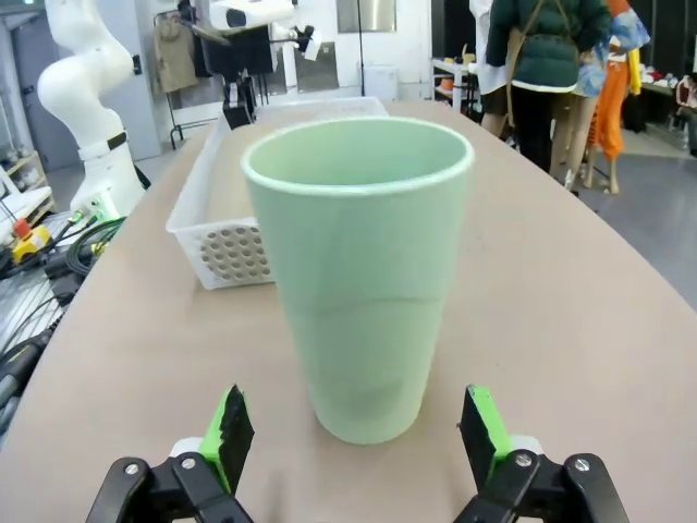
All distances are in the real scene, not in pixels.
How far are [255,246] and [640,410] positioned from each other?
30.9cm

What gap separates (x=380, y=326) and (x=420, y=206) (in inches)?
1.96

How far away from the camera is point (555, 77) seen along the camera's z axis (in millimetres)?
1418

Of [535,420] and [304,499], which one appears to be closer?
[304,499]

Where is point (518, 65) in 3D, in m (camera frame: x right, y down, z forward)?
(0.740, -0.927, 1.469)

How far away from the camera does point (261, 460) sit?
8.15 inches

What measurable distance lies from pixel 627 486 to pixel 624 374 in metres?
0.09

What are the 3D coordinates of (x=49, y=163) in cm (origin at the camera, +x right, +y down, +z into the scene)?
(-356.5, -132.4, 357.8)

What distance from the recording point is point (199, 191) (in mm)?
350

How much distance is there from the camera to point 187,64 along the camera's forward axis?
3.11m

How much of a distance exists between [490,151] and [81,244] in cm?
77.3

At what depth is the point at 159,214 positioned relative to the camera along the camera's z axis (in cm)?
47.8

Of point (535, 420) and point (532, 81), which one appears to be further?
point (532, 81)

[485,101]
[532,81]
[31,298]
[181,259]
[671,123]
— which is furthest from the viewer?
[671,123]

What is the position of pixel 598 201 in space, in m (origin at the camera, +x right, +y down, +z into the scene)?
(1.574, -0.478, 2.155)

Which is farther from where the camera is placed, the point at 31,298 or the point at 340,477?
the point at 31,298

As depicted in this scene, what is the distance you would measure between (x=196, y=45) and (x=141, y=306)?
12.095ft

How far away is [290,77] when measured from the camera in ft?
11.59

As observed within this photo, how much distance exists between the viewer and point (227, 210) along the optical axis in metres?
0.31

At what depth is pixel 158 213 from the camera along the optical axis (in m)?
0.48

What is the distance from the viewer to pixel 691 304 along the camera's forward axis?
134.1 centimetres

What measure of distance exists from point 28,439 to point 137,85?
3787mm

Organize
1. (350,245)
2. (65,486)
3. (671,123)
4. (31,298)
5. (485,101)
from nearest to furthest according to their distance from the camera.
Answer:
1. (350,245)
2. (65,486)
3. (31,298)
4. (485,101)
5. (671,123)
